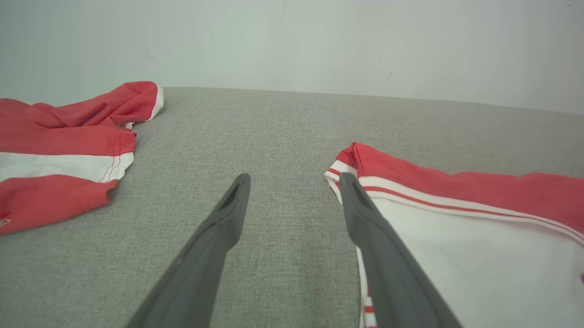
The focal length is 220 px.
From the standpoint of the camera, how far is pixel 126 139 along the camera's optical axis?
0.744 ft

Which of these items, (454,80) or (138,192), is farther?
(454,80)

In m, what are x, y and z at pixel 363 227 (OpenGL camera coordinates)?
(0.025, -0.019, -0.079)

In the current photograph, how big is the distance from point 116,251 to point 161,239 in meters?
0.031

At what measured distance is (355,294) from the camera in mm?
139

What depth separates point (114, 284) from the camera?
5.33 inches

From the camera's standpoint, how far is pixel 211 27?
1.579ft

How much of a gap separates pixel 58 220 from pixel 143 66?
498 mm

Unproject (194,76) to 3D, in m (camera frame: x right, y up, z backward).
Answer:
(-0.245, 0.241, -0.538)

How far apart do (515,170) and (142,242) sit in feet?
1.195

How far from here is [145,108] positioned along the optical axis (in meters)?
0.279

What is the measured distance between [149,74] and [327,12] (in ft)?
1.463

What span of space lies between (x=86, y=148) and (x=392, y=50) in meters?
0.607

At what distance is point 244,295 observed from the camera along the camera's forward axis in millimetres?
136

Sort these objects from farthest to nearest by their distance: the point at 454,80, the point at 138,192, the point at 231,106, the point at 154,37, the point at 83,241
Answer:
1. the point at 454,80
2. the point at 154,37
3. the point at 231,106
4. the point at 138,192
5. the point at 83,241

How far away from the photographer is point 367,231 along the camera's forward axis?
0.249 ft

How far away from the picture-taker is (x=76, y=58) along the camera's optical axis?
49.8cm

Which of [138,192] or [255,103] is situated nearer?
[138,192]

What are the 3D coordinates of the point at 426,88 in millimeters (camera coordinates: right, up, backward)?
(354, 228, -575)

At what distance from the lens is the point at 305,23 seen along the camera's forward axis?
48.6 cm

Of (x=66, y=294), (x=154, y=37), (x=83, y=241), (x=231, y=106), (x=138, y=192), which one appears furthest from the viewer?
(x=154, y=37)

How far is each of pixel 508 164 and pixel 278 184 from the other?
0.259 m

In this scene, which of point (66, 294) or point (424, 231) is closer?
point (66, 294)
